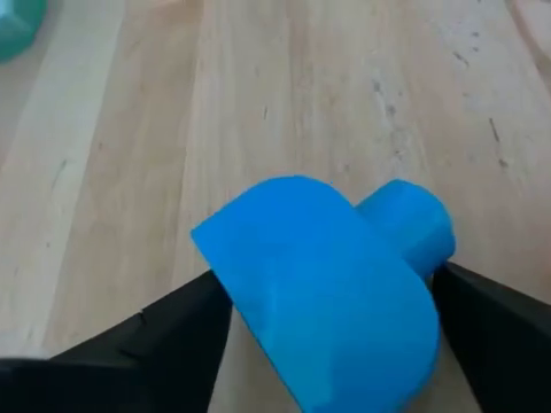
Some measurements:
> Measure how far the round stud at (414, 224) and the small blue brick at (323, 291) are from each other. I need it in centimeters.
I'd say 3.1cm.
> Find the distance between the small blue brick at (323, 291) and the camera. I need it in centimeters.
7.4cm or so.
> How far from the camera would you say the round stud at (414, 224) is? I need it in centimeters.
Approximately 8.8cm.
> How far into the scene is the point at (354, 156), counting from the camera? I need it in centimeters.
Looks like 13.4cm.
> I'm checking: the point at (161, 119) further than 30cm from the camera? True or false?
false
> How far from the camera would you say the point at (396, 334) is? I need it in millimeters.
Estimated at 71mm.
